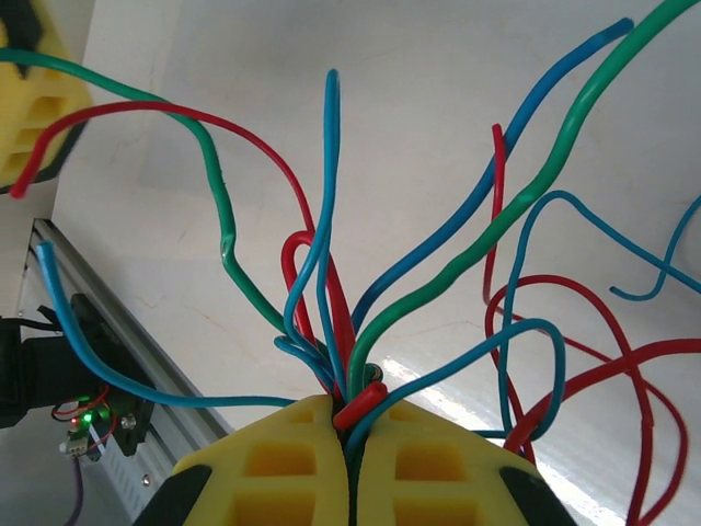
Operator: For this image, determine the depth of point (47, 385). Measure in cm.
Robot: 36 centimetres
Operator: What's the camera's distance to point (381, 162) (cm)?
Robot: 23 centimetres
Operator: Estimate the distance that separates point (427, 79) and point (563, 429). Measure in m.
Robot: 0.17 metres
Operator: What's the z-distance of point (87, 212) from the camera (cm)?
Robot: 49 centimetres
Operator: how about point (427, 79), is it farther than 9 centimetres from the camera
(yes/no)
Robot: yes
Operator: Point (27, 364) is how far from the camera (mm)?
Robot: 352 millimetres
